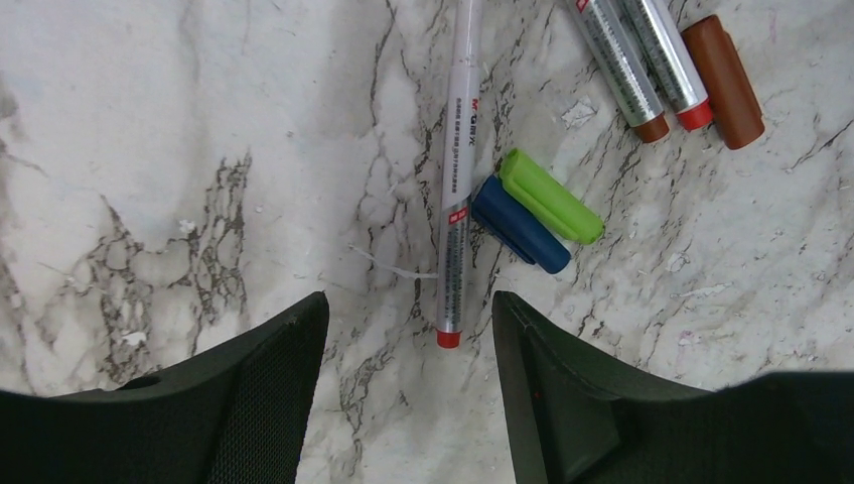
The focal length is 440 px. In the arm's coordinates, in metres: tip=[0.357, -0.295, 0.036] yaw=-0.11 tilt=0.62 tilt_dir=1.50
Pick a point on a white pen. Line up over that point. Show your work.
White pen: at (463, 85)
Going straight down, the gripper lands at: (412, 282)
Gap right in the image ≈ 0.017 m
Gap up in the image ≈ 0.070 m
Image right, in the arm's axes = (cos(yaw), sin(yaw)) = (cos(-0.11), sin(-0.11)) = (0.994, -0.110)
Image up, in the arm's axes = (-sin(yaw), cos(yaw)) = (0.110, 0.994)
Move = gap right · image right + gap up · image up = 0.017 · (0.994, -0.110) + 0.070 · (0.110, 0.994) = (0.025, 0.068) m
New position = tip + move = (0.357, -0.295) + (0.025, 0.068) = (0.382, -0.227) m
Length of the move = √(0.025² + 0.068²) = 0.072 m
Lined up before moving (within 0.02 m)? 0.072 ≥ 0.02, so no
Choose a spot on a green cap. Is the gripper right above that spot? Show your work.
Green cap: at (535, 189)
Going straight down, the gripper lands at: (412, 282)
Gap right in the image ≈ 0.042 m
Gap up in the image ≈ 0.038 m
Image right, in the arm's axes = (cos(yaw), sin(yaw)) = (cos(-0.11), sin(-0.11)) = (0.994, -0.110)
Image up, in the arm's axes = (-sin(yaw), cos(yaw)) = (0.110, 0.994)
Move = gap right · image right + gap up · image up = 0.042 · (0.994, -0.110) + 0.038 · (0.110, 0.994) = (0.046, 0.033) m
New position = tip + move = (0.357, -0.295) + (0.046, 0.033) = (0.403, -0.262) m
Length of the move = √(0.046² + 0.033²) = 0.057 m
Lined up (within 0.02 m)? 0.057 ≥ 0.02, so no
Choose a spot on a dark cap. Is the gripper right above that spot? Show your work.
Dark cap: at (736, 108)
Going straight down, the gripper lands at: (412, 282)
Gap right in the image ≈ 0.105 m
Gap up in the image ≈ 0.064 m
Image right, in the arm's axes = (cos(yaw), sin(yaw)) = (cos(-0.11), sin(-0.11)) = (0.994, -0.110)
Image up, in the arm's axes = (-sin(yaw), cos(yaw)) = (0.110, 0.994)
Move = gap right · image right + gap up · image up = 0.105 · (0.994, -0.110) + 0.064 · (0.110, 0.994) = (0.111, 0.052) m
New position = tip + move = (0.357, -0.295) + (0.111, 0.052) = (0.468, -0.243) m
Length of the move = √(0.111² + 0.052²) = 0.123 m
Lined up (within 0.02 m)? 0.123 ≥ 0.02, so no
